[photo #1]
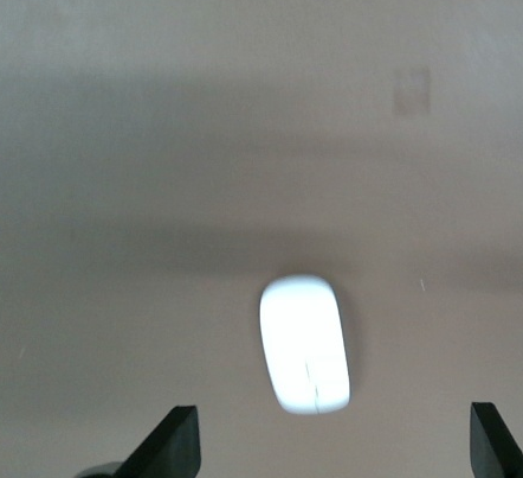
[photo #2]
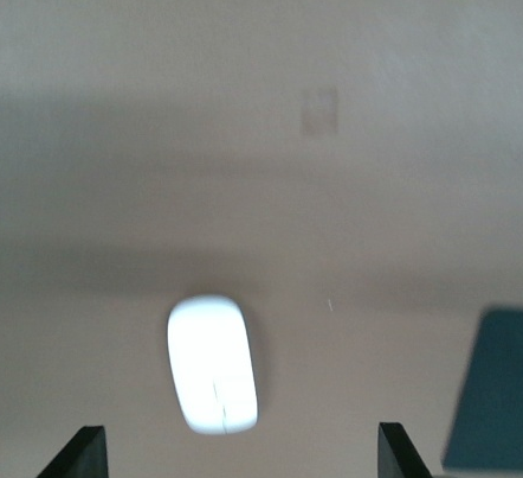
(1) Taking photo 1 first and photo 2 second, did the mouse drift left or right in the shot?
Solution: Left.
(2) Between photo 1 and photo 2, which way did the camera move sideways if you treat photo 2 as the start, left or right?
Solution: Left.
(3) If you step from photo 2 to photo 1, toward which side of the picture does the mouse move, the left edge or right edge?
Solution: Right edge.
